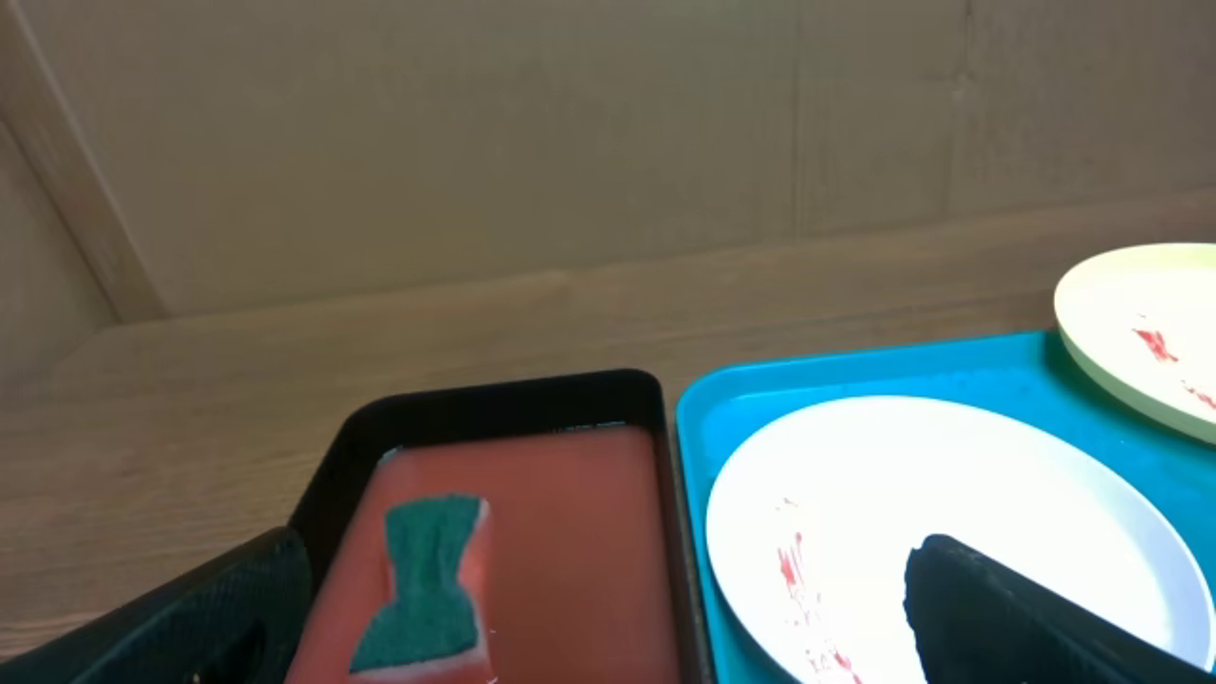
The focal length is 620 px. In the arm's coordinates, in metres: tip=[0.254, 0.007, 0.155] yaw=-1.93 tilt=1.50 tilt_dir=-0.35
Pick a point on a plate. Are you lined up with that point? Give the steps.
Plate: at (871, 472)
Spot straight below the gripper: below the image
Offset right in the image ≈ 0.118 m
Offset up in the image ≈ 0.177 m
Image right, in the arm's axes = (cos(yaw), sin(yaw)) = (cos(-1.93), sin(-1.93)) = (-0.352, -0.936)
Image up, in the arm's axes = (-sin(yaw), cos(yaw)) = (0.936, -0.352)
Move = offset right * image right + offset up * image up = 0.118 * (-0.352, -0.936) + 0.177 * (0.936, -0.352) = (0.124, -0.173) m
New position = tip + move = (0.254, 0.007) + (0.124, -0.173) = (0.378, -0.166) m
Length of the move = sqrt(0.124^2 + (-0.173)^2) = 0.213 m
Lined up (within 0.02 m)? 0.213 >= 0.02, so no
